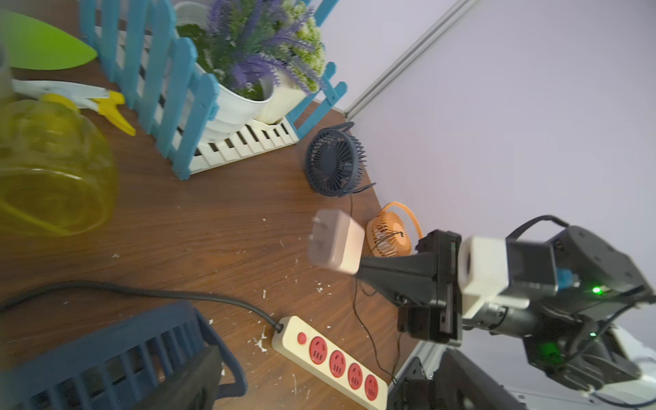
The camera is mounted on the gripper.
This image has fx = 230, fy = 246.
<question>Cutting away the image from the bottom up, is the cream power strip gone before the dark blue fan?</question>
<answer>yes</answer>
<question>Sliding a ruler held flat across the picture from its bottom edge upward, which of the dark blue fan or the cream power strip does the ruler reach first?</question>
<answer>the cream power strip</answer>
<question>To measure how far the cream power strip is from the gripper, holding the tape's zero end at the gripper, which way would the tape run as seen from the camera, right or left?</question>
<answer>left</answer>
